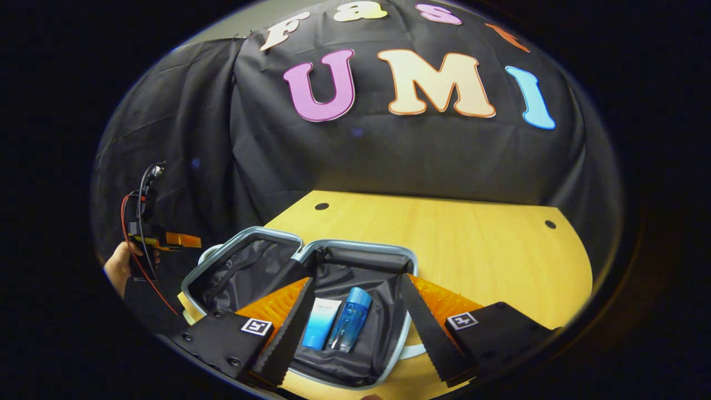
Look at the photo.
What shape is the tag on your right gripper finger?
The tag on your right gripper finger is square.
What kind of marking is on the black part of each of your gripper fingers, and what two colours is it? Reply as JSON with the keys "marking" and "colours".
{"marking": "square fiducial tag", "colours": ["black", "white"]}
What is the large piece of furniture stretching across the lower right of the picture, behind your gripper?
A wooden table
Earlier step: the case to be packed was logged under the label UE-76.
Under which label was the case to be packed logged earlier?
The case was logged under the label UE-76.
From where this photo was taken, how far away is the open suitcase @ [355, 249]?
35.1 cm.
